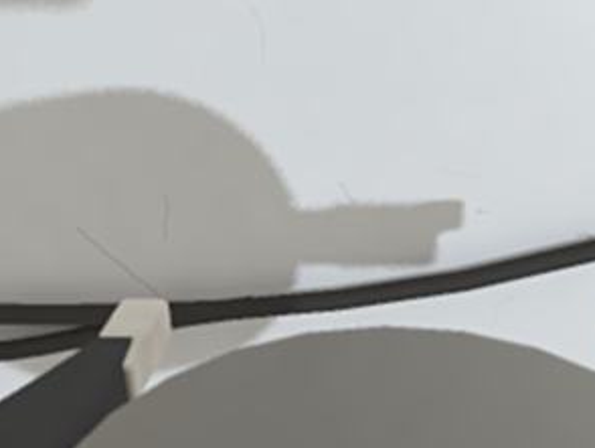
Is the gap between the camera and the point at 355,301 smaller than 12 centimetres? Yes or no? no
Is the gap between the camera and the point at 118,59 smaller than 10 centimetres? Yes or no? no
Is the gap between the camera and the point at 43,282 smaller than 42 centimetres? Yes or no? yes
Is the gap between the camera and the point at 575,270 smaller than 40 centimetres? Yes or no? yes
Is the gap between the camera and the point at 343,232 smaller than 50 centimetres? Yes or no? yes
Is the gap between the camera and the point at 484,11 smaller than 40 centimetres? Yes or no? yes
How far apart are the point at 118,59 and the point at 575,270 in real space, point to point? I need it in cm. approximately 14.4 centimetres
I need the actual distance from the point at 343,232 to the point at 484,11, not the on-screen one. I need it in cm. approximately 7.4 centimetres
